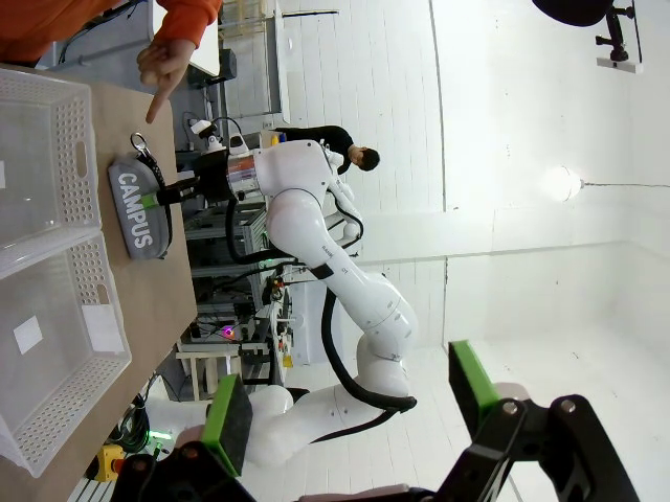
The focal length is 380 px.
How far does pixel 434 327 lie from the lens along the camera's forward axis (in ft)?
13.941

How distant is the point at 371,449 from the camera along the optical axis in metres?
2.755

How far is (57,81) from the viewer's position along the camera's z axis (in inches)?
14.49

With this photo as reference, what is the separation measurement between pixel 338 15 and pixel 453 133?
1.700 meters

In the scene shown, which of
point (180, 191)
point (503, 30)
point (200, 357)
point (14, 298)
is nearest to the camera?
point (14, 298)

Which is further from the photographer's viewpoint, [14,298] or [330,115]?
[330,115]

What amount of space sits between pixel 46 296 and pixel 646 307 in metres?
5.027

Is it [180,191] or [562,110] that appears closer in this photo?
[180,191]

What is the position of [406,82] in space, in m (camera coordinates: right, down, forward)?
(0.801, -1.786, 3.488)

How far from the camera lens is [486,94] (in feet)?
11.316

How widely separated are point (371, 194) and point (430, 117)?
1.010m

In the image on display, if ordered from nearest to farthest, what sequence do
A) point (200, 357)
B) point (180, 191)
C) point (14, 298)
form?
1. point (14, 298)
2. point (180, 191)
3. point (200, 357)

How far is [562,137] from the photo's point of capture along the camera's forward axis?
3.489m

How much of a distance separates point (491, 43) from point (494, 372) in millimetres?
3478

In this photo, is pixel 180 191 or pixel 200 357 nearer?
pixel 180 191

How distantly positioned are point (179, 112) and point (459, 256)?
3.121 m

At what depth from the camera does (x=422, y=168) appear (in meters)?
3.744

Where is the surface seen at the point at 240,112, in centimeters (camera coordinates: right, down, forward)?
(-87.6, -148.2, 357.2)

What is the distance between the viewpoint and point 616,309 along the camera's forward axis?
393.2cm

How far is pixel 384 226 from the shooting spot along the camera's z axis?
3942mm

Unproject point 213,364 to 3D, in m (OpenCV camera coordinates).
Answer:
(-0.780, 0.720, 2.452)

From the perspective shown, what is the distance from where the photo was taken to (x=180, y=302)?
90.3 cm

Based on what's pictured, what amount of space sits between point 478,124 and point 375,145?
1.123 meters
